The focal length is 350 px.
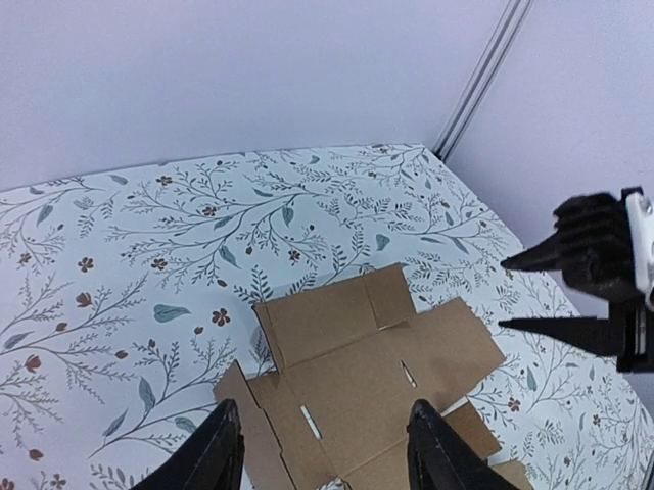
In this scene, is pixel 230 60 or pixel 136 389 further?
pixel 230 60

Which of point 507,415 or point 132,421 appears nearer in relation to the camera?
point 132,421

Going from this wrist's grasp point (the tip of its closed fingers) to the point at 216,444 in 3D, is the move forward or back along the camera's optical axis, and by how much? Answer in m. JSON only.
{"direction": "back", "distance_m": 0.023}

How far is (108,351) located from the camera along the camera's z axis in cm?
23.4

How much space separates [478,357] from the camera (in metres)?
0.337

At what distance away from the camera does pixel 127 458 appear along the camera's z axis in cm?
18.5

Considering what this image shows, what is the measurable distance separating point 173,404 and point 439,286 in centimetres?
31.3

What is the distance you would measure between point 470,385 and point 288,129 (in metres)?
0.399

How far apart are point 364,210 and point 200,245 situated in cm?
21.7

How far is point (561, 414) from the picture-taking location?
0.311m

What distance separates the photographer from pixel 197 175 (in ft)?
1.328

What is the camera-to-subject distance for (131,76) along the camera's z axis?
0.303 meters

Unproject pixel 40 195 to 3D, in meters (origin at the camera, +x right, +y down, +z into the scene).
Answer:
(-0.325, -0.050, 0.306)

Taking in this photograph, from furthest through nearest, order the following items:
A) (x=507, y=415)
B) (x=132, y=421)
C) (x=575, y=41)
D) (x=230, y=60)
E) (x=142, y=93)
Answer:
(x=575, y=41) → (x=230, y=60) → (x=142, y=93) → (x=507, y=415) → (x=132, y=421)

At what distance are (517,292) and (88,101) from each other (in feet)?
1.929

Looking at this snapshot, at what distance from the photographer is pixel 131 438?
0.643 feet

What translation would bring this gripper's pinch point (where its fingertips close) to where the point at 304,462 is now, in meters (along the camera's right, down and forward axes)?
(-0.015, 0.115, 0.132)

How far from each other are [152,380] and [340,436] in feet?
0.505

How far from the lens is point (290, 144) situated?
499mm

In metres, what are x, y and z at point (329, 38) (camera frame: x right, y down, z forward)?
(0.007, -0.257, 0.394)

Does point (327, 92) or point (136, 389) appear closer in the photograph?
point (136, 389)

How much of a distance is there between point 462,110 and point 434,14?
0.235 meters

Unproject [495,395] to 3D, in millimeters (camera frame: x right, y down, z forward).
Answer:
(179, 164, 310)

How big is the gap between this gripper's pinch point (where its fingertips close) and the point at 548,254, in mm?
170

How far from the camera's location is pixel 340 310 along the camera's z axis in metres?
0.314

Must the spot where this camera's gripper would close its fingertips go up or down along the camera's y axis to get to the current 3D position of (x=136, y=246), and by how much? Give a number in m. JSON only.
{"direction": "up", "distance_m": 0.046}

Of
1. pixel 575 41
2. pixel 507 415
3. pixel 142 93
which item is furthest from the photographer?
pixel 575 41
